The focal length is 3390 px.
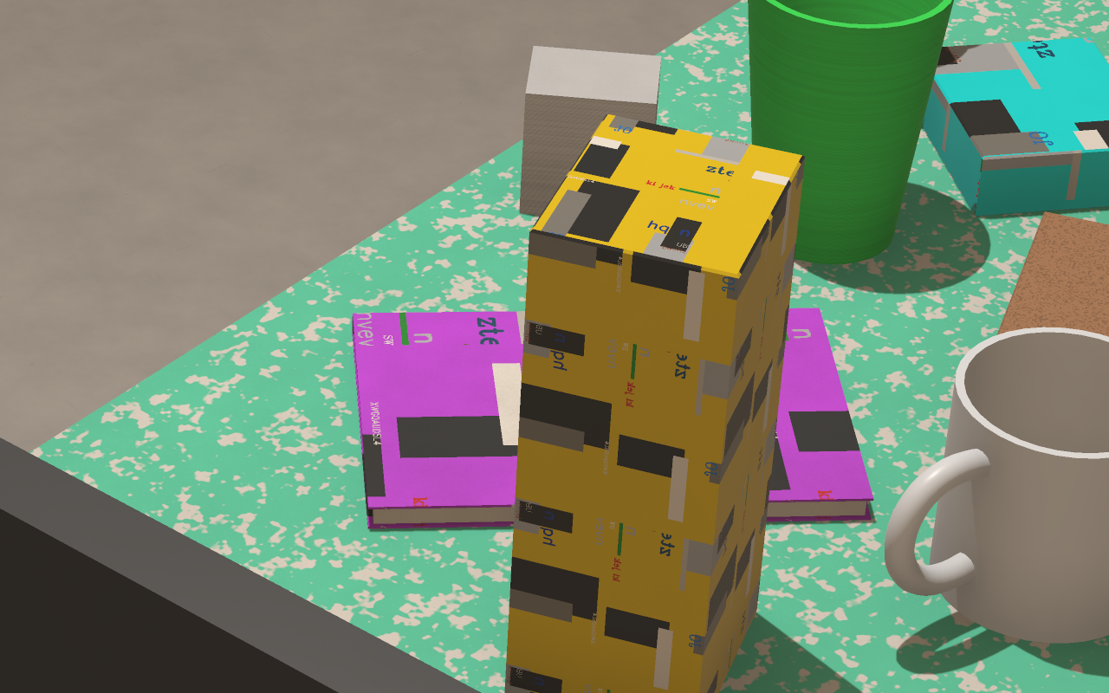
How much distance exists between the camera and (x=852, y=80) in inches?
49.49

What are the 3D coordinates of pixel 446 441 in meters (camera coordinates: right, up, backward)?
(-0.038, -0.033, -1.189)

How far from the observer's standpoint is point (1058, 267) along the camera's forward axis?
1280 millimetres

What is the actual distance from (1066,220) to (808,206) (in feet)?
0.330

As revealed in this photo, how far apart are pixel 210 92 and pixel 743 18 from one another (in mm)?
1719

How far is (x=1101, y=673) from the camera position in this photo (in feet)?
3.660

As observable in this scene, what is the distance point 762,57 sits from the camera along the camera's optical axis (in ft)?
4.181

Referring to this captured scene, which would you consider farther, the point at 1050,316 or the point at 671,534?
the point at 1050,316

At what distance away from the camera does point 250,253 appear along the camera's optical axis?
2.920m

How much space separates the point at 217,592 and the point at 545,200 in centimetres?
58.1

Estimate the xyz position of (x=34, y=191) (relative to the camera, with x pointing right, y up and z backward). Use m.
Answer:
(-0.458, 0.137, -2.986)

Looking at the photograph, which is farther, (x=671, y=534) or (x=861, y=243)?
(x=861, y=243)

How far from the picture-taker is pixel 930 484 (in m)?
1.089

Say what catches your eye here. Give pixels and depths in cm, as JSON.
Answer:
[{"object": "box", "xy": [649, 411], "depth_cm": 101.1}]

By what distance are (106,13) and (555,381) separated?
90.76 inches

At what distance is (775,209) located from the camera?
100.7cm

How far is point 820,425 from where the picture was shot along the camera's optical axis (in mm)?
1208

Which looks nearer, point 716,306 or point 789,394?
point 716,306
